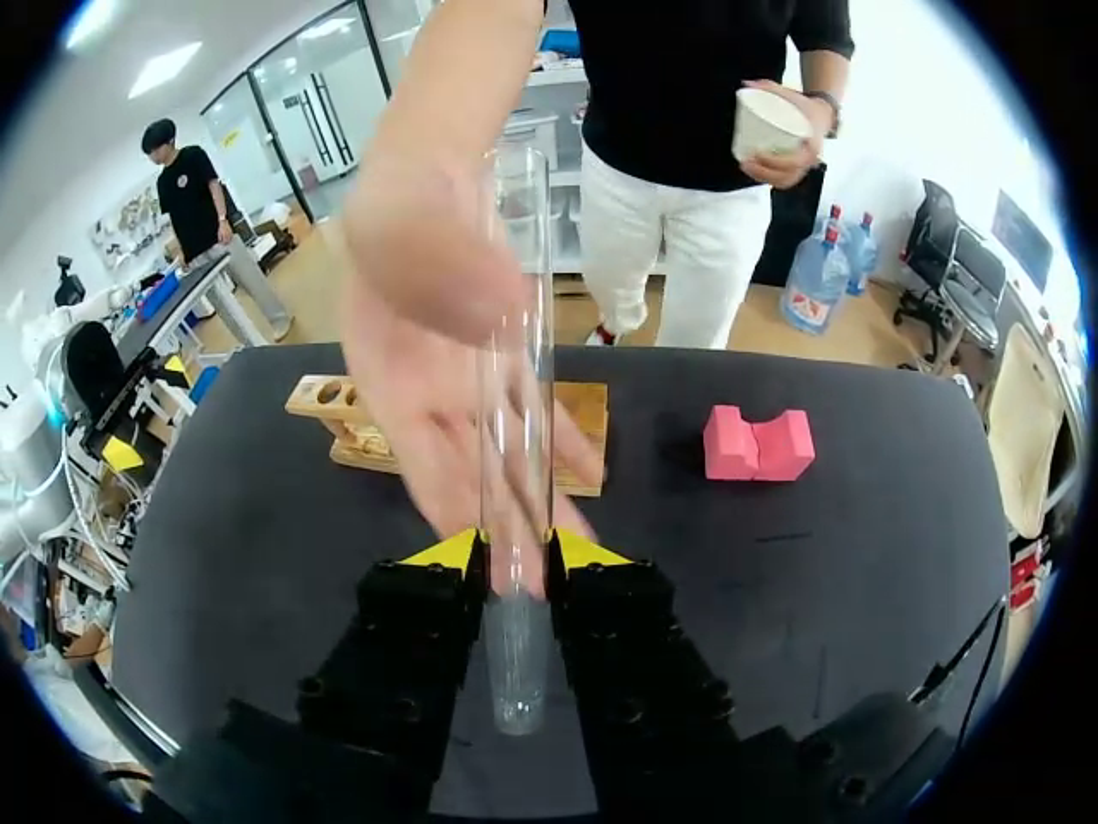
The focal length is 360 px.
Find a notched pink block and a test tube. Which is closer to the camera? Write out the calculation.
Notched pink block: at (729, 438), depth ≈ 22.2 cm
Test tube: at (517, 359), depth ≈ 10.1 cm
Compare the depths: 10.1 < 22.2
Answer: test tube
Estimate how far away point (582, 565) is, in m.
0.083
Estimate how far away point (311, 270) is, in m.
2.422
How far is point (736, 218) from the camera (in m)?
0.484
